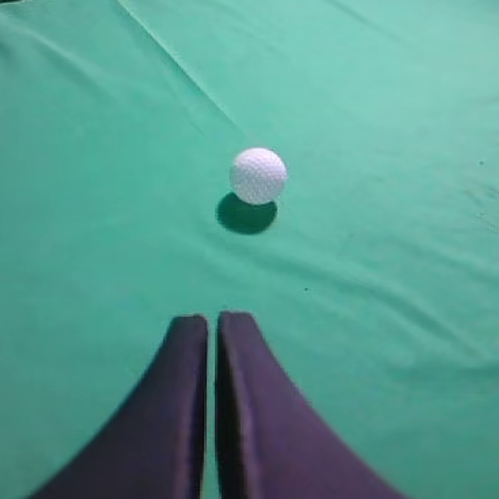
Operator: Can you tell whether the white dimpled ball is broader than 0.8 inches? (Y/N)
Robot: Y
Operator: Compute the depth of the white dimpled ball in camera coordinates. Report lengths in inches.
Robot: 17.4 inches
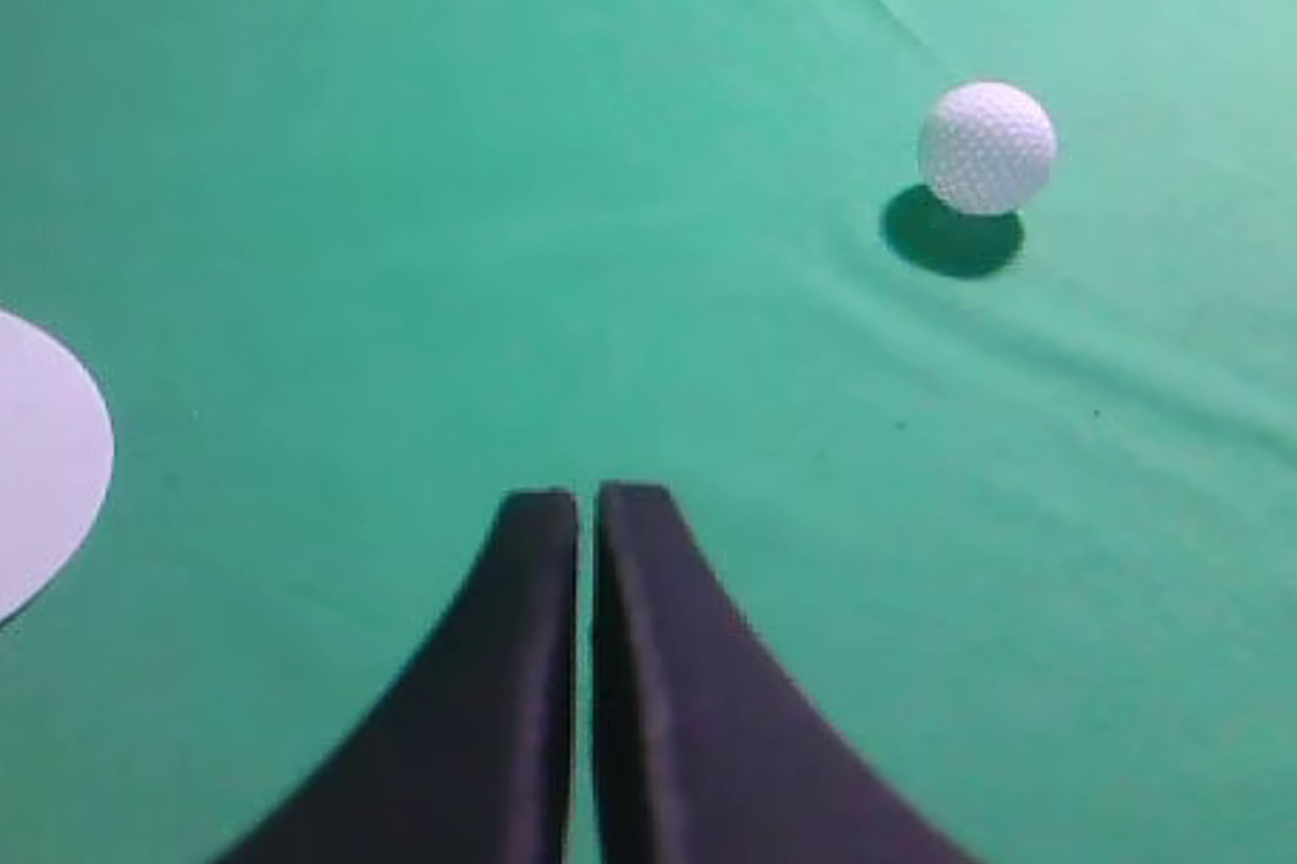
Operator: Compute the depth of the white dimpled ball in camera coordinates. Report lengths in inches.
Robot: 15.9 inches
